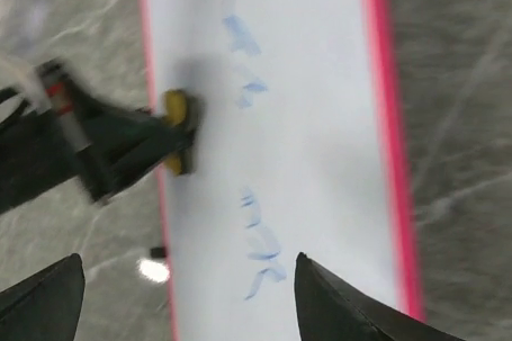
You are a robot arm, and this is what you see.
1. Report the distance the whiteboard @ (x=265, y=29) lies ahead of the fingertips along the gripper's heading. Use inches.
7.5
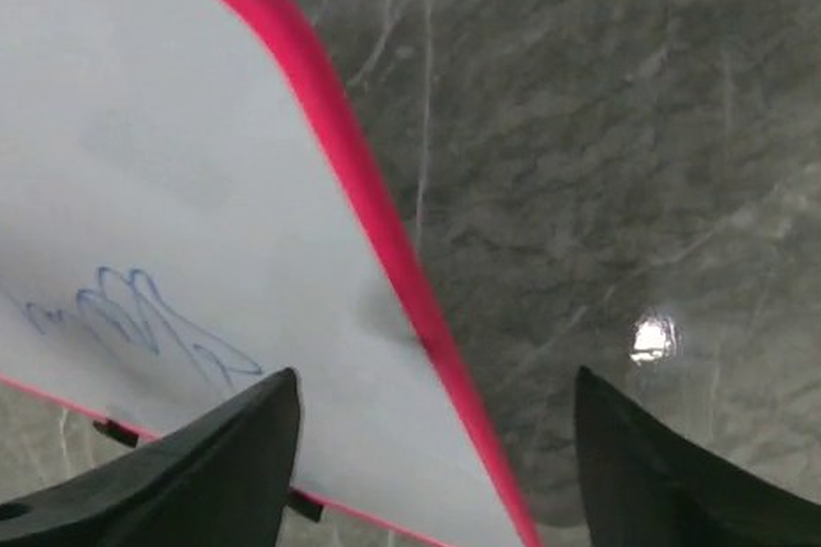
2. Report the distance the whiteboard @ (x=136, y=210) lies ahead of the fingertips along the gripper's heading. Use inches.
1.7
